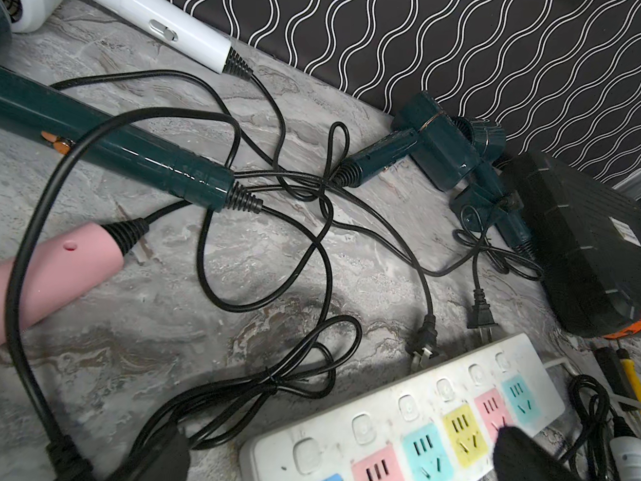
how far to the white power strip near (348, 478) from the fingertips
4.7in

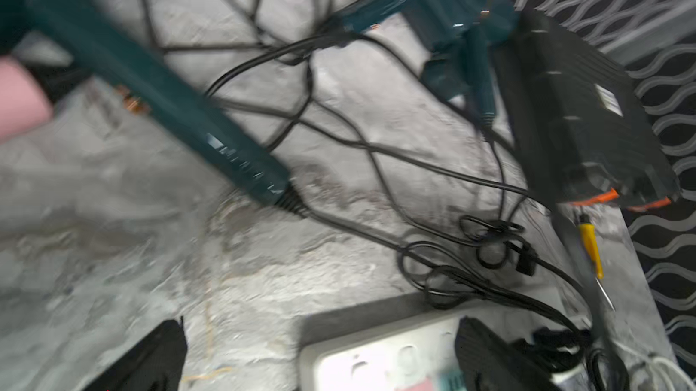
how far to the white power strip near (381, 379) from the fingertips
4.9in

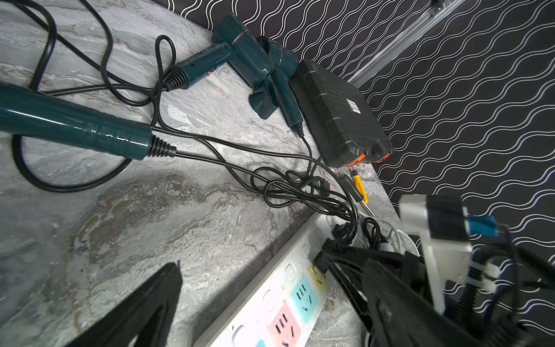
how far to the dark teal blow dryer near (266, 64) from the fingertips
14.3in

